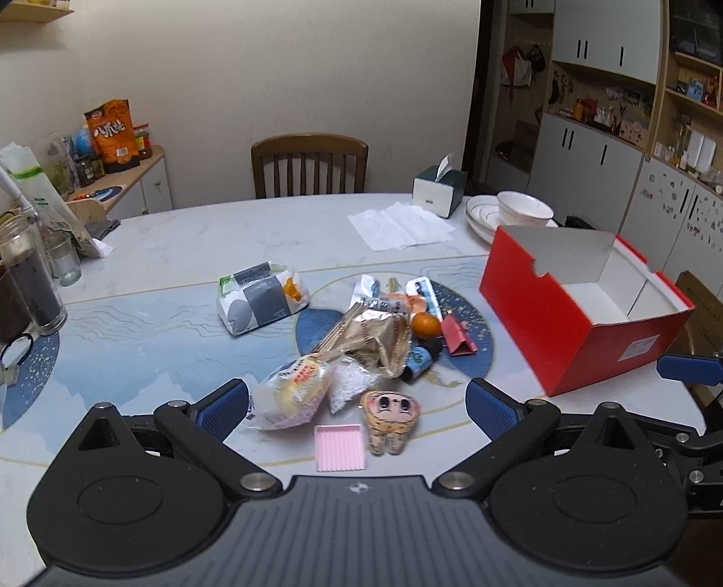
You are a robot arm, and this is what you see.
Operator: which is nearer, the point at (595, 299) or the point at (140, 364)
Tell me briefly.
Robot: The point at (140, 364).
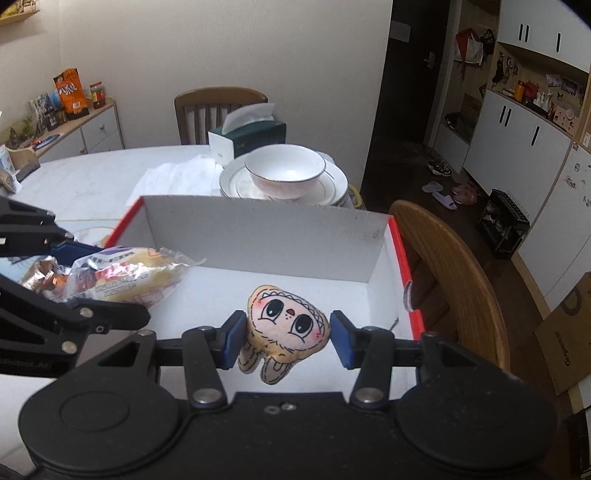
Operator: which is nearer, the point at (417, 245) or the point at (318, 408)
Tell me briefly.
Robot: The point at (318, 408).
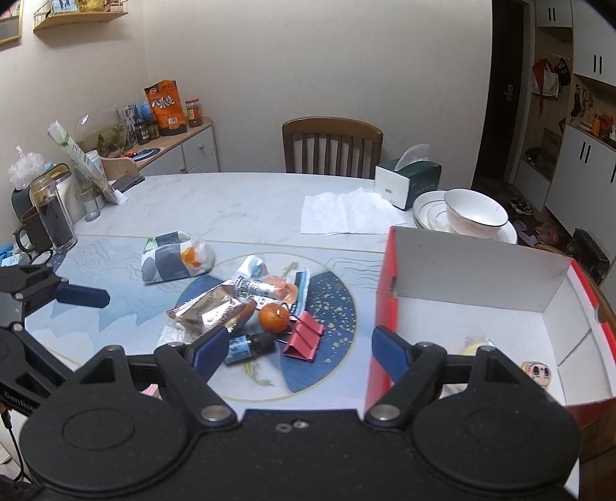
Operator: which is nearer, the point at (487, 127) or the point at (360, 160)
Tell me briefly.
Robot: The point at (360, 160).
